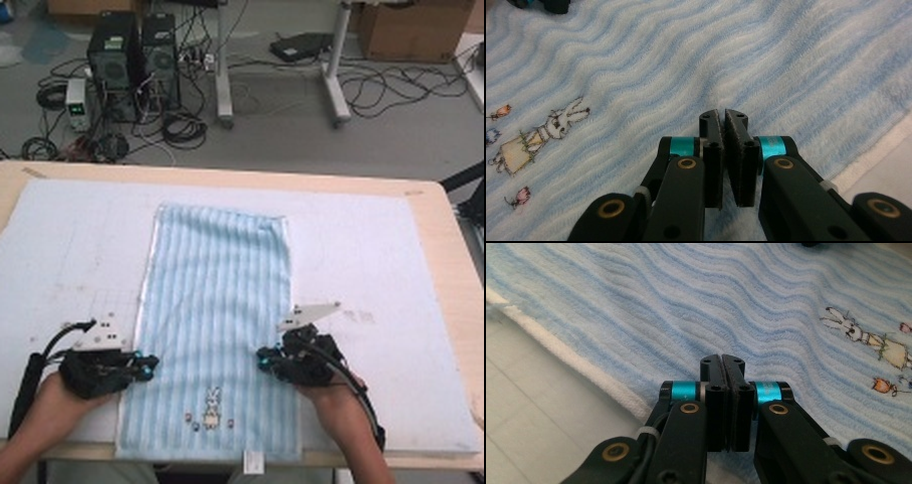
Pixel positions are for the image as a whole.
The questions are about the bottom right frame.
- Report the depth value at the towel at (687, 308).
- 13.6 cm
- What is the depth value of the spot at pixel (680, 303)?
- 14.0 cm
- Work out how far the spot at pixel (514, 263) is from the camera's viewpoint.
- 14.0 cm
